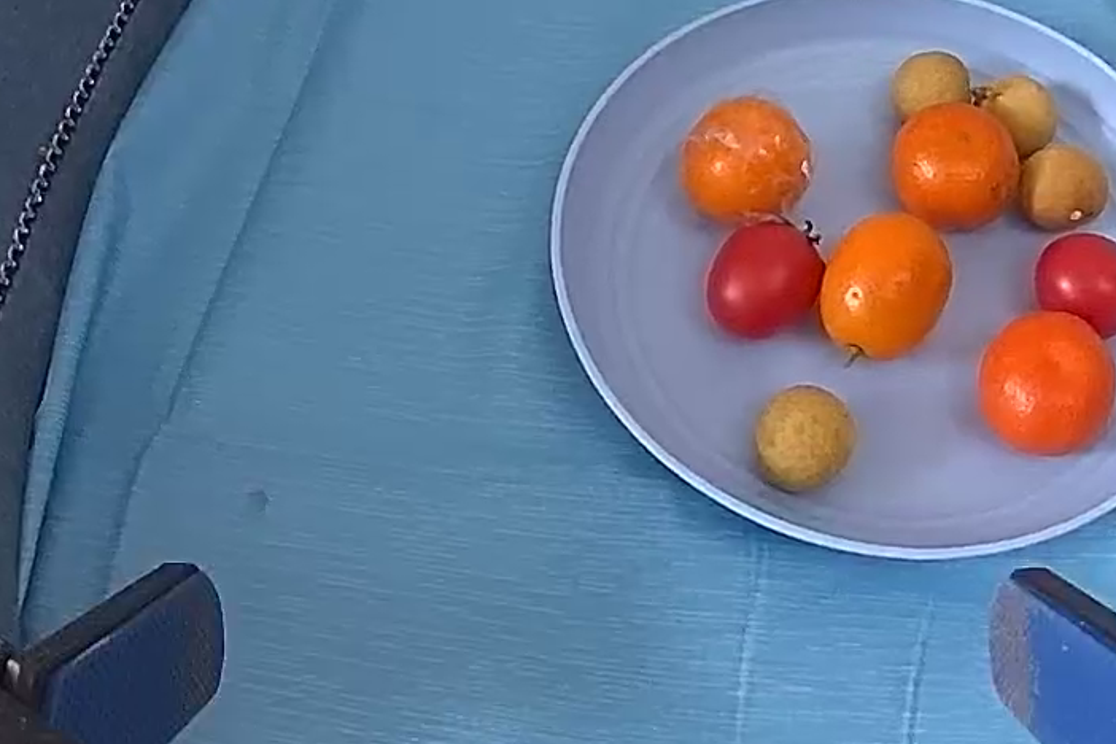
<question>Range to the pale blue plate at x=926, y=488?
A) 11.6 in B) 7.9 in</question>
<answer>A)</answer>
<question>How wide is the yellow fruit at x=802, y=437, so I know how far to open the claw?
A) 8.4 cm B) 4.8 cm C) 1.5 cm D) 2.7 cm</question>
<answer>D)</answer>
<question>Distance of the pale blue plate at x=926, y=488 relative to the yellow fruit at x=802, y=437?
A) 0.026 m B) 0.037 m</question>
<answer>B)</answer>
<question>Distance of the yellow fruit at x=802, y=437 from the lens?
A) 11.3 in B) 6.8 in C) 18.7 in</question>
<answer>A)</answer>
